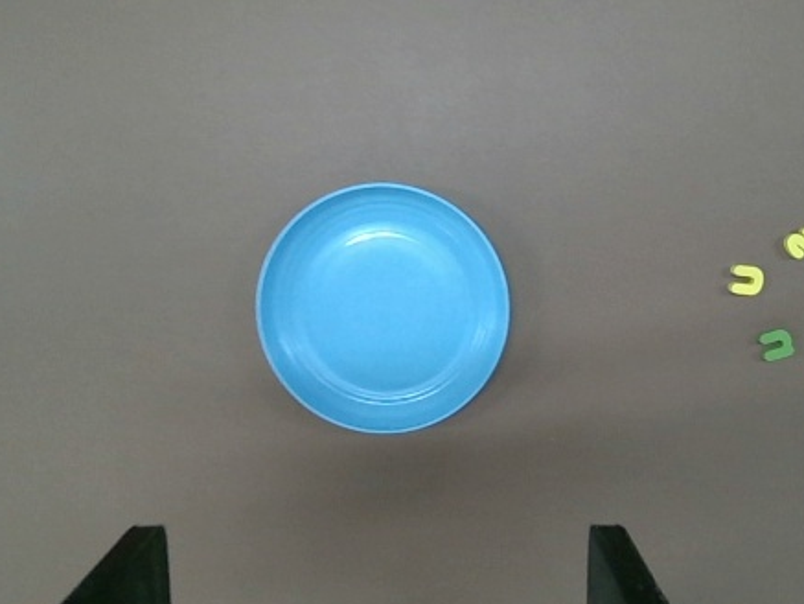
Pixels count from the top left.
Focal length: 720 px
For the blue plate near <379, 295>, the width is 19.7cm.
